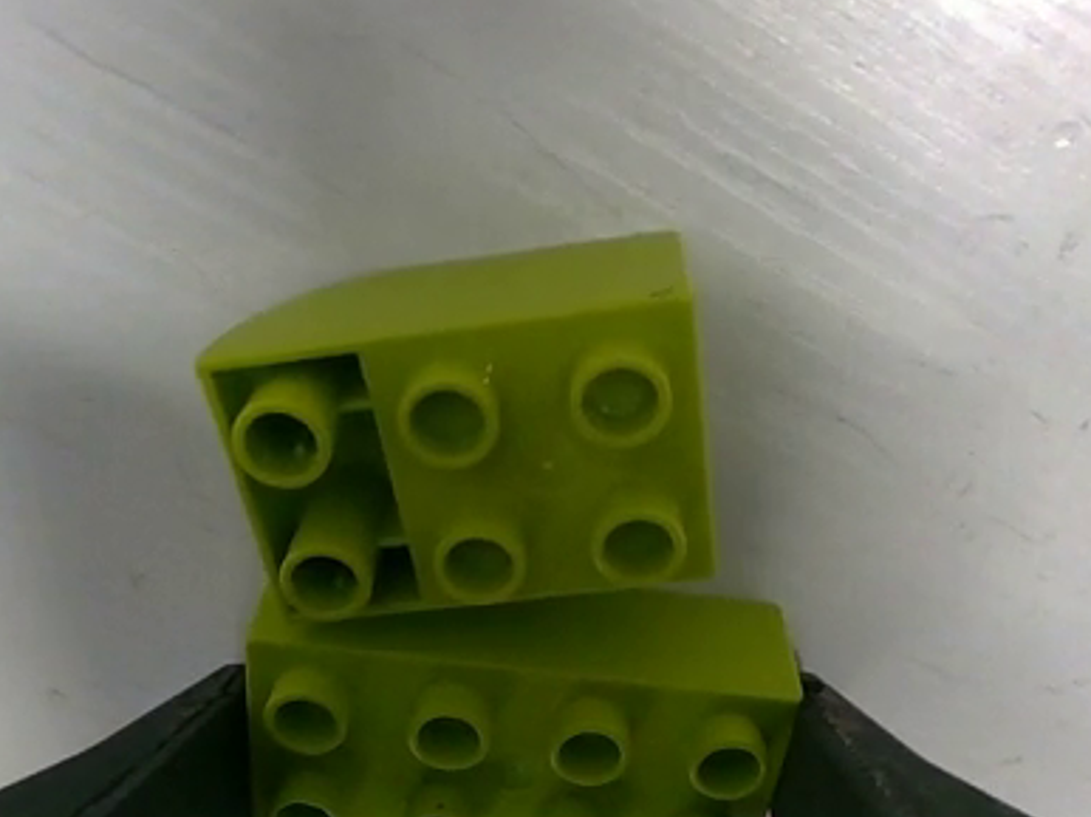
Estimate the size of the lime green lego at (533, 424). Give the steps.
Physical size ~ 4.5 cm
Edges: (232, 466), (699, 402)
Size in pixels = sqrt((699 - 232)**2 + (466 - 402)**2) = 471 px
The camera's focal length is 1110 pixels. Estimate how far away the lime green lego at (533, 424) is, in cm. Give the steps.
Distance = focal length * physical size / size in pixels = 1110 * 4.5 / 471 = 10.6 cm
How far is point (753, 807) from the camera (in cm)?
13.7
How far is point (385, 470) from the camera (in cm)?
11.5
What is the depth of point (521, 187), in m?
0.113
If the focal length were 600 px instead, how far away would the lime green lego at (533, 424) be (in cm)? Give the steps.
Distance = focal length * physical size / size in pixels = 600 * 4.5 / 471 = 5.7 cm
